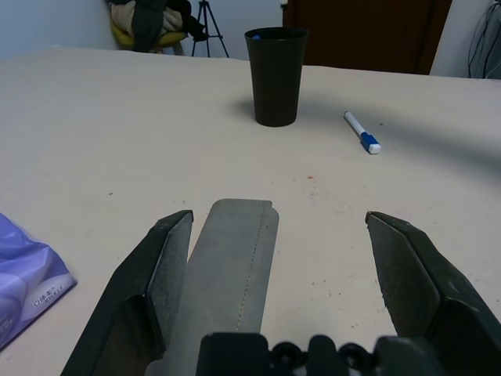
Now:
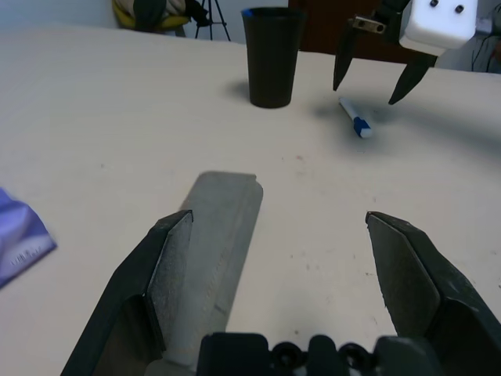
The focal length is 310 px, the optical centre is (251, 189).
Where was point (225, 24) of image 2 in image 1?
[221, 37]
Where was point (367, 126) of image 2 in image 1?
[375, 141]
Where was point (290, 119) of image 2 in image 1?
[297, 137]
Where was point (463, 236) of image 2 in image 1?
[482, 254]
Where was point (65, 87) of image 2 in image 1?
[71, 113]
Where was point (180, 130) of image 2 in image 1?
[189, 153]
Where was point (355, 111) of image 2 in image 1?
[362, 126]
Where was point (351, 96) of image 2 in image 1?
[356, 110]
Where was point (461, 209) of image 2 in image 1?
[478, 225]
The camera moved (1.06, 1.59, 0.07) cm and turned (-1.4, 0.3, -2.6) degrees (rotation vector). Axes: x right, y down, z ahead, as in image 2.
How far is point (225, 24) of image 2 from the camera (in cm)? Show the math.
Same point in image 1: (221, 37)
Lens distortion: small
With the camera's turn undone = (221, 37) rotated by (1.4, -0.3, 2.6) degrees = (226, 26)
Disparity in y = 26 − 24 = 2 px, too small to triangulate
Depth by eye ≈ 219.1 cm
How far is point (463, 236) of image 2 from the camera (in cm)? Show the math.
Same point in image 1: (482, 254)
Lens distortion: small
With the camera's turn undone = (482, 254) rotated by (1.4, -0.3, 2.6) degrees = (475, 256)
Disparity in y = 256 − 236 = 20 px
Pixels from centre = 256 − 189 = 67 px
Depth = (focal length × move down − pixels from centre × move ahead) ÷ disparity = (310 × 1.59 − 67 × 0.07) ÷ 20 = (492.9 − 4.69) ÷ 20 = 488.21 ÷ 20 = 24.4 cm
